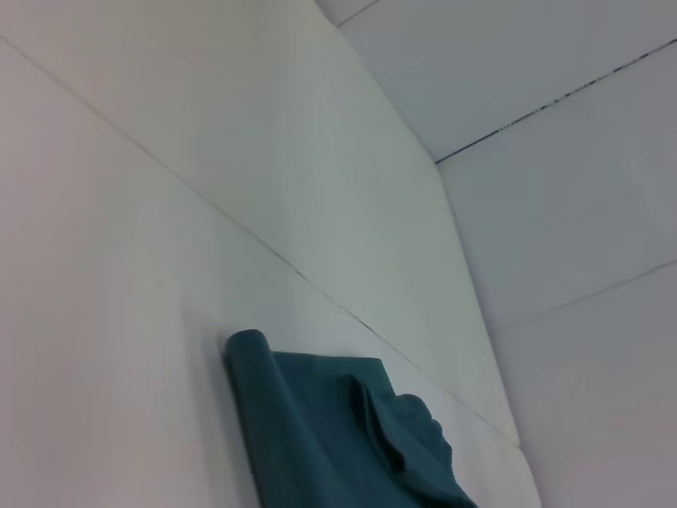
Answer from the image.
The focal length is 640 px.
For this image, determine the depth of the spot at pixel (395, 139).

104.2 cm

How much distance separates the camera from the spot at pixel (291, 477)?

34.9 cm

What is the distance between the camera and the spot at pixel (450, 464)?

60.0 cm

